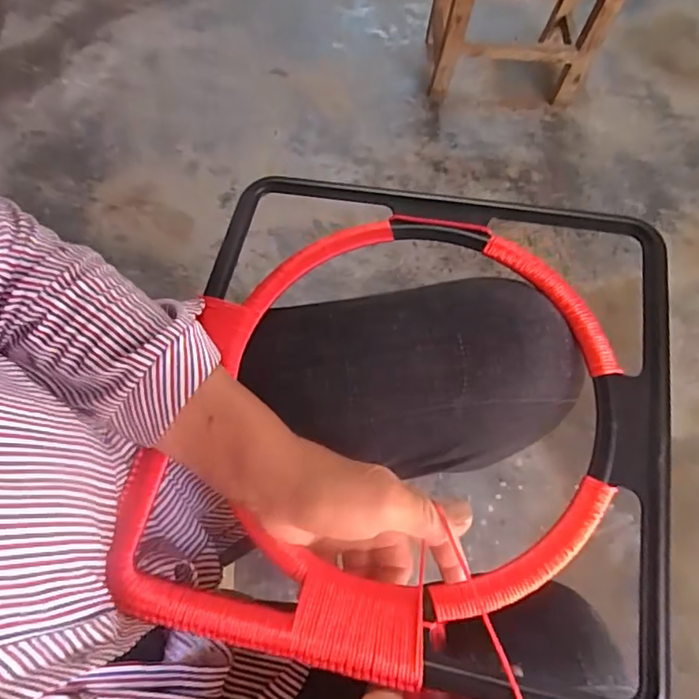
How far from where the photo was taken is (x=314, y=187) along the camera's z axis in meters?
0.438

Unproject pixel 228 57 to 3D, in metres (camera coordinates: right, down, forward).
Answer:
(-0.243, -0.584, 1.052)

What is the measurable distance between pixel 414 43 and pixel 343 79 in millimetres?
182

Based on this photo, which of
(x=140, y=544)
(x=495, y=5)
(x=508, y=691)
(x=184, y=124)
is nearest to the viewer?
(x=508, y=691)

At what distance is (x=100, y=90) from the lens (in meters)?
1.003

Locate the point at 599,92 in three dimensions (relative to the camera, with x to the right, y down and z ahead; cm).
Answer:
(49.4, -51.1, 105.7)

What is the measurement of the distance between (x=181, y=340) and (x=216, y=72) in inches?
36.28

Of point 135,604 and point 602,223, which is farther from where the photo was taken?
point 602,223

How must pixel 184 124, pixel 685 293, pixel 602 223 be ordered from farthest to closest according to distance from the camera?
pixel 184 124 > pixel 685 293 > pixel 602 223

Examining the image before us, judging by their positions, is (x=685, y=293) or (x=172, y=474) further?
(x=685, y=293)

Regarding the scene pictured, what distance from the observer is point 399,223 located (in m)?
0.417

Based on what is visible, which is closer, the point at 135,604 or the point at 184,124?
the point at 135,604

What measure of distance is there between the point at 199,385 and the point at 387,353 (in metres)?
0.121

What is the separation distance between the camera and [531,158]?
1.001m

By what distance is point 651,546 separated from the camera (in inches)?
12.88

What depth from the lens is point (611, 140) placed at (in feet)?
3.363

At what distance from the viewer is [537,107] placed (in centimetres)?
103.2

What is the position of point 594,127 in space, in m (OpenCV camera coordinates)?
(0.473, -0.431, 1.034)

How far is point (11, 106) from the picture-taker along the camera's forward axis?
3.328 ft

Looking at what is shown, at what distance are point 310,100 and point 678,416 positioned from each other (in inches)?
33.69

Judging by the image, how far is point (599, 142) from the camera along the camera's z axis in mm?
1024

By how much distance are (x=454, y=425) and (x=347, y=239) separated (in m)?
0.161

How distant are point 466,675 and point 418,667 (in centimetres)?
2.7
